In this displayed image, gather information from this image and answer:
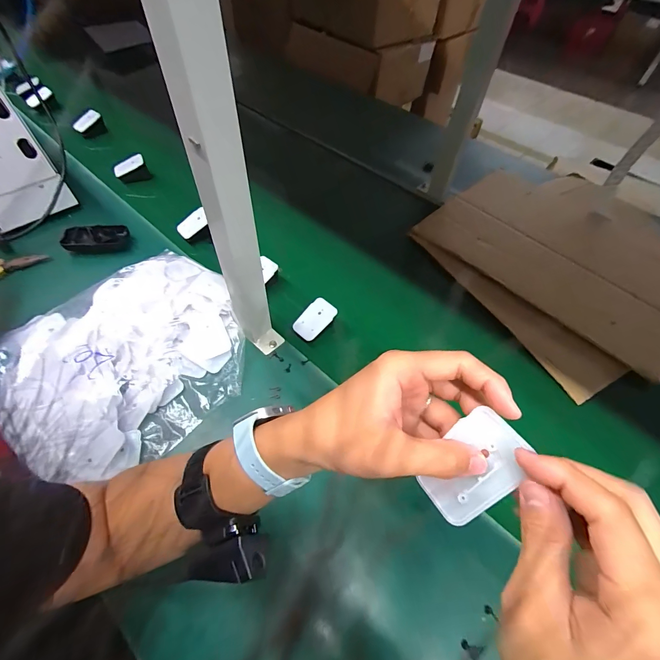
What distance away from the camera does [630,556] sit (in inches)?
5.43

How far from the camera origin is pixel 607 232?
28.41 inches

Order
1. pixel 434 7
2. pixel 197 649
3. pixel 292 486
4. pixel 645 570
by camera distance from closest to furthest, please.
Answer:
pixel 645 570
pixel 292 486
pixel 197 649
pixel 434 7

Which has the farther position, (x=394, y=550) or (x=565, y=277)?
(x=565, y=277)

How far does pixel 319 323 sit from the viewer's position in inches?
20.68

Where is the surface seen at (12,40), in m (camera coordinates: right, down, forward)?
(-0.812, -0.741, 0.860)

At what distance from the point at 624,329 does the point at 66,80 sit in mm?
1473

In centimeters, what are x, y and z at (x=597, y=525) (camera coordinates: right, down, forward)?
(11.8, 8.6, 14.8)

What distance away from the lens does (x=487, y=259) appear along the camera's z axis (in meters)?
0.632

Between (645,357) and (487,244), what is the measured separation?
305 millimetres

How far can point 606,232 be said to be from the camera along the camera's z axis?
723 mm

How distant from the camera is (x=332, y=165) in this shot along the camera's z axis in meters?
0.847

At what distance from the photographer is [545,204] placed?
0.748 m

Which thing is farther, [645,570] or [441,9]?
[441,9]

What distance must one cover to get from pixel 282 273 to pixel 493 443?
48.3 cm

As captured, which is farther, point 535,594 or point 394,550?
point 394,550

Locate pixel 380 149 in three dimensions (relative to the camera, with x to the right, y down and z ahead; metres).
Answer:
(0.194, -0.698, 1.296)

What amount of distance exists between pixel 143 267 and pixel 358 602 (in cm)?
54.8

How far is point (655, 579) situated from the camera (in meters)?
0.132

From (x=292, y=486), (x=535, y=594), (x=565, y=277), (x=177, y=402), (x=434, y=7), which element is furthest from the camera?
(x=434, y=7)

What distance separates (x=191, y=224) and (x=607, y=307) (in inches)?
30.03

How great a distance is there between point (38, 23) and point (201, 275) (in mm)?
851

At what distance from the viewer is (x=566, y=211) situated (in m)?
0.747
